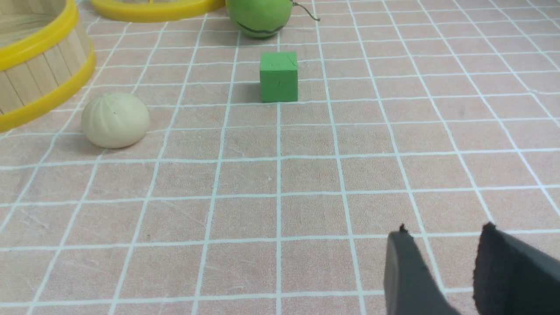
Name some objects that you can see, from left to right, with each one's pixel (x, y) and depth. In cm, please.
1. yellow ring: [21, 51], 34.2 cm
2. yellow ring: [29, 112], 36.8 cm
3. yellow rimmed wooden basket: [47, 55], 36.4 cm
4. white round dumpling: [115, 120], 31.8 cm
5. green cube: [278, 75], 36.3 cm

